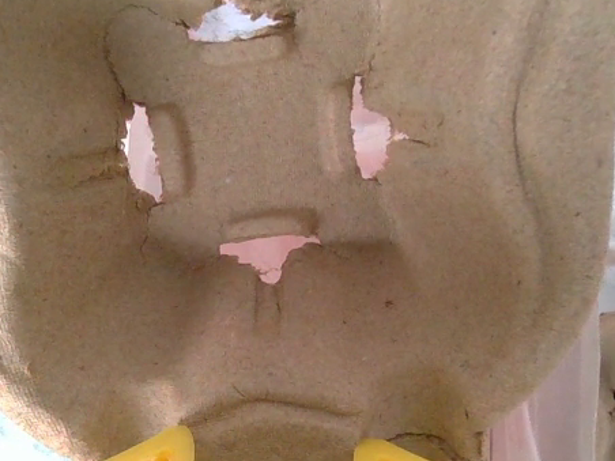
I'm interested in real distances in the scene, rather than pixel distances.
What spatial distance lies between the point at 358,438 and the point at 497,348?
28 millimetres

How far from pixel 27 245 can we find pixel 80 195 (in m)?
0.014

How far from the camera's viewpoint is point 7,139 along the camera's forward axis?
7.6 centimetres

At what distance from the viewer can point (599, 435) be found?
27.0 cm

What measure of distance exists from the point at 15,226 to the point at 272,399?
50mm

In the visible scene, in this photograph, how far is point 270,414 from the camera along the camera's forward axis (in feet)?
0.290

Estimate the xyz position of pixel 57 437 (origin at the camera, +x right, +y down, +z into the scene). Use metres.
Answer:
(-0.042, 0.035, 0.085)

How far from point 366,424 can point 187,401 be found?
0.031 m

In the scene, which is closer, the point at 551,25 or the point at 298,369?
the point at 551,25

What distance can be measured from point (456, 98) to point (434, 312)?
0.125ft

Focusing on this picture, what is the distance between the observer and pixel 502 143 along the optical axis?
0.081 meters

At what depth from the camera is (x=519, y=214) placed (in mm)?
83

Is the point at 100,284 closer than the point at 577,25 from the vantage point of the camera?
No

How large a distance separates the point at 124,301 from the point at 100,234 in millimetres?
14

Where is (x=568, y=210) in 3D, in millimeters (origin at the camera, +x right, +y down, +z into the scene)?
(38, -3, 80)

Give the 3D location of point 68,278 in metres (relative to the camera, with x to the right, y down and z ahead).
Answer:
(-0.041, 0.008, 0.088)

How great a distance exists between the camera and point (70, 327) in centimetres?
8.9

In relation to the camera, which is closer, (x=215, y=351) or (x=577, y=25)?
(x=577, y=25)

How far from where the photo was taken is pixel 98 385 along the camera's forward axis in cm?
9.0

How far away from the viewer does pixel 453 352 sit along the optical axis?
0.313ft

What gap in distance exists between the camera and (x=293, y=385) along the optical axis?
0.092m
